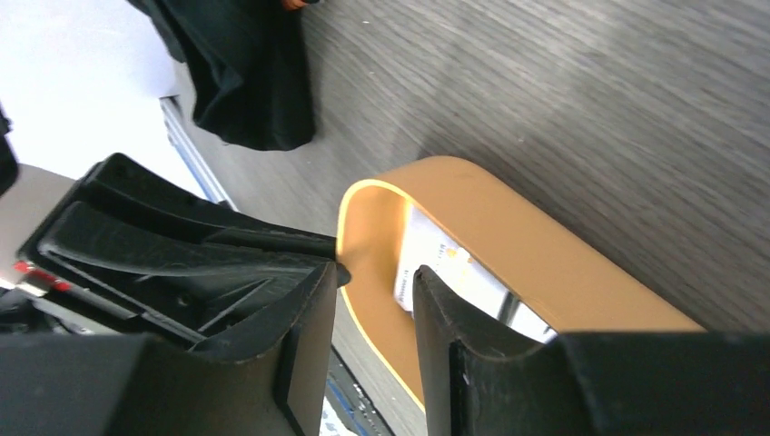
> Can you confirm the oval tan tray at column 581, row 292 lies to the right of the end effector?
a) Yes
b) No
a
